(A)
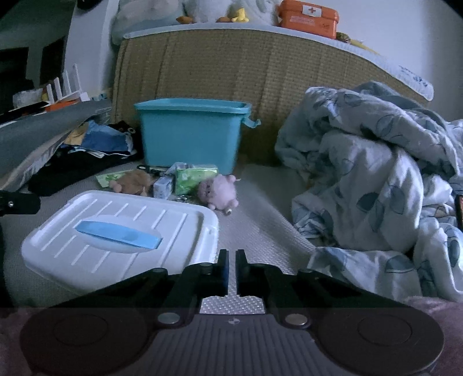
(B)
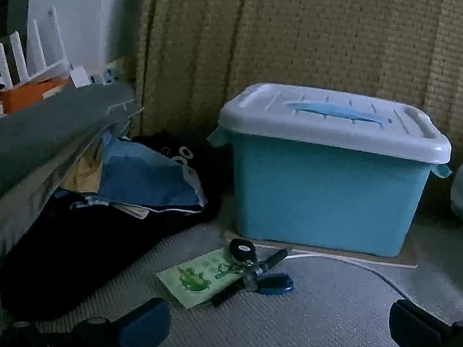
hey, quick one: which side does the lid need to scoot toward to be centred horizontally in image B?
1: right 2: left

2: left

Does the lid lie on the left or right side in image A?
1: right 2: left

2: left

